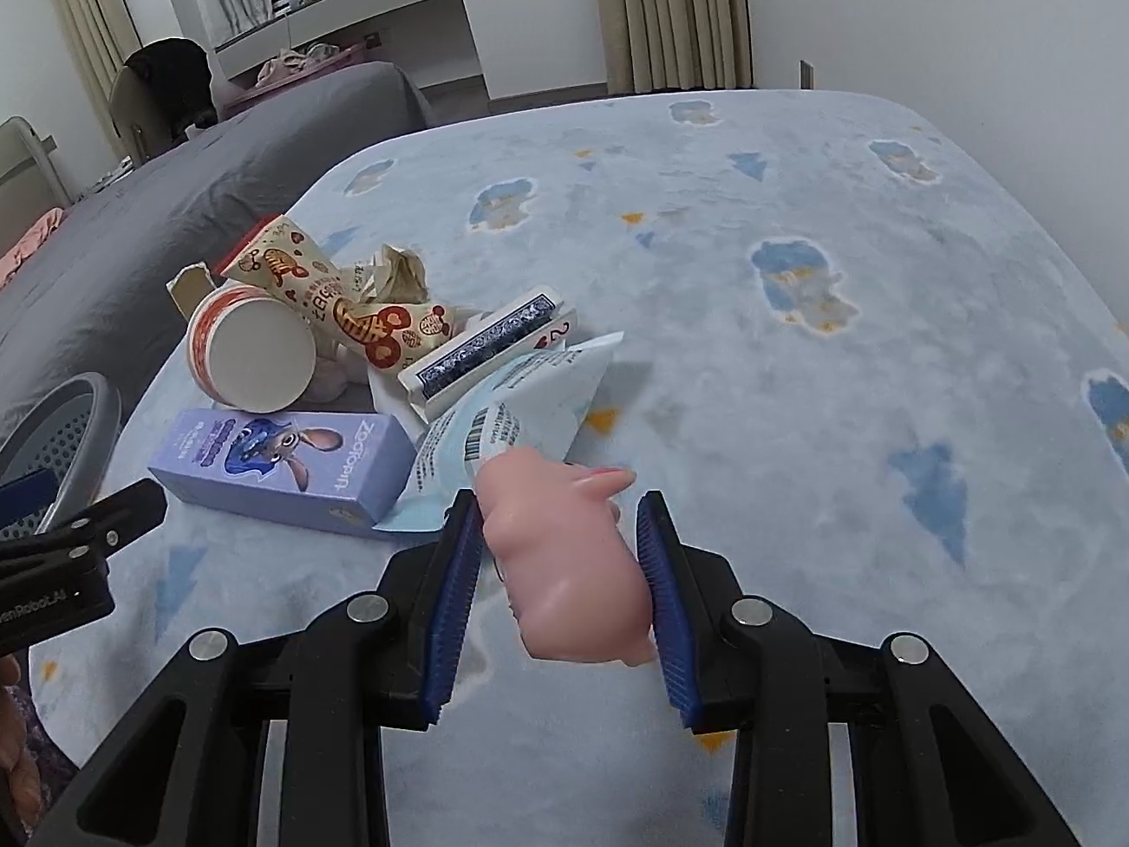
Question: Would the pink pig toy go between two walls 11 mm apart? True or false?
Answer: False.

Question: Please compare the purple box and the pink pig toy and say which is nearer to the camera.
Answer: pink pig toy

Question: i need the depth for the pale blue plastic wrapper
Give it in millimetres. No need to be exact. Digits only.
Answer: 202

